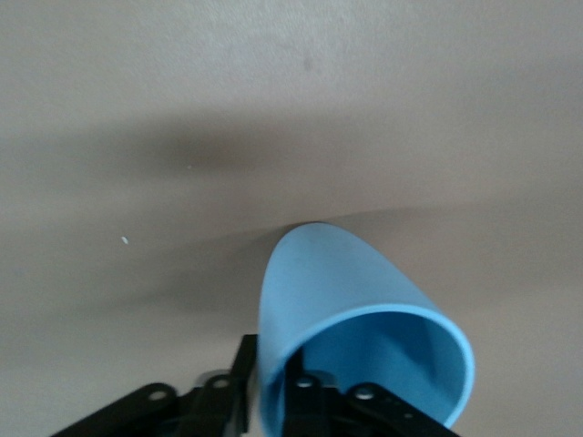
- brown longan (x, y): Not in the image.
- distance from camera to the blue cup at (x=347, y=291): 14.0 cm.
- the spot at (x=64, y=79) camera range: 16.7 cm.
